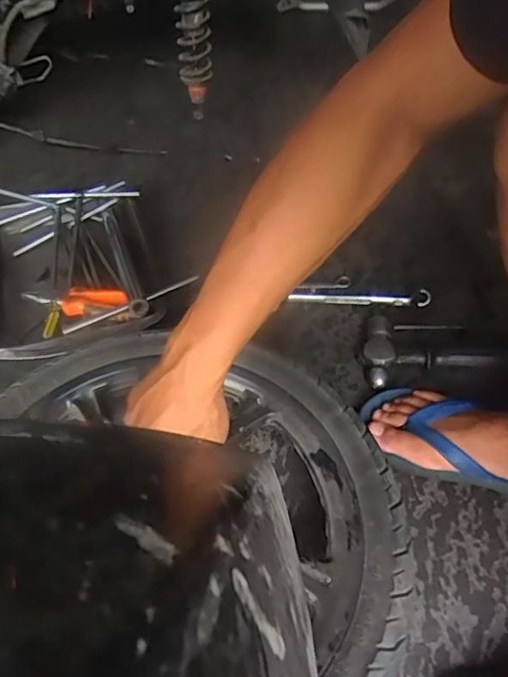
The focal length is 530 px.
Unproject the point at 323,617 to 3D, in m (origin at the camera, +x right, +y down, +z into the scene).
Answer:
(0.055, 0.227, 0.448)

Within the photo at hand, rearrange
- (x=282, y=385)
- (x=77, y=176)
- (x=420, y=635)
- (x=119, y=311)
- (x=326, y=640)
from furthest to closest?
(x=77, y=176) → (x=119, y=311) → (x=282, y=385) → (x=420, y=635) → (x=326, y=640)

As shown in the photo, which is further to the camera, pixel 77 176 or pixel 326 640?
pixel 77 176

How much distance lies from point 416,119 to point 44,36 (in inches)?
42.32

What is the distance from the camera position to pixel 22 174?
0.973m

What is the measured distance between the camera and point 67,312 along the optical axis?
69.9 centimetres

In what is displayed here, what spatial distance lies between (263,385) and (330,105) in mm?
318

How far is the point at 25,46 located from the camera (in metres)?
1.093

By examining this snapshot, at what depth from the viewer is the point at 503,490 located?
0.594m

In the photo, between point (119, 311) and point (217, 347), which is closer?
point (217, 347)

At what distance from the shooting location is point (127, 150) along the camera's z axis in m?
1.024

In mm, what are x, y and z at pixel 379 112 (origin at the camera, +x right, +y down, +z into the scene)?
(78, -142, 337)

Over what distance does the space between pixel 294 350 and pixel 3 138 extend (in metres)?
0.748

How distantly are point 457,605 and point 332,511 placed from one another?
0.144m

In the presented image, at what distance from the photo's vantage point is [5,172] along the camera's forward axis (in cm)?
98.0

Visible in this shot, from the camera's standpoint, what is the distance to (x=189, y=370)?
405 mm

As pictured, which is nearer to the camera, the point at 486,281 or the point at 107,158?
the point at 486,281

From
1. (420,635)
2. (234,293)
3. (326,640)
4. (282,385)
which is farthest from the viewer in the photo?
(282,385)

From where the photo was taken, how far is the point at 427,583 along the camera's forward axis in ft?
1.739

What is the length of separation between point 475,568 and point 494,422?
0.142m

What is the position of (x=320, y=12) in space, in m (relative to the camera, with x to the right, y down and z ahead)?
(0.168, -0.826, 1.340)

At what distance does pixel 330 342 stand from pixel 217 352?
1.167ft

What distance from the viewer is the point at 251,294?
39.2cm
